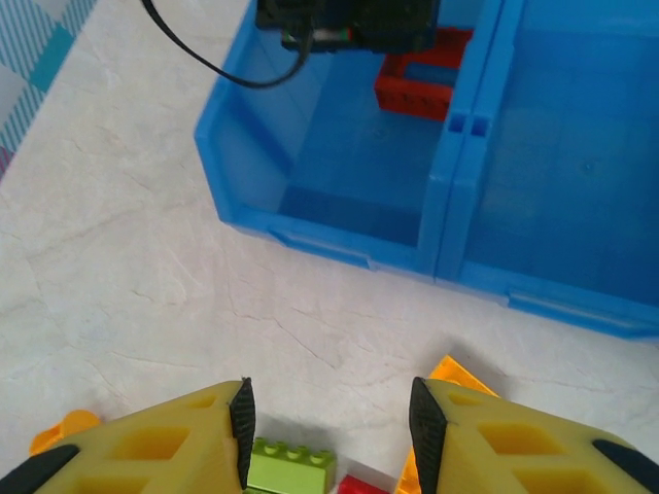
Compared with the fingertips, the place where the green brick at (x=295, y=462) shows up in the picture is lower.
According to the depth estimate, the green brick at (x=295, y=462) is 25.2 centimeters from the camera.
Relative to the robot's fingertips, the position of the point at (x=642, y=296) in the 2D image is higher.
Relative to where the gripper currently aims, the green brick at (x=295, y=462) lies 2.1 centimeters left and 15.9 centimeters down.
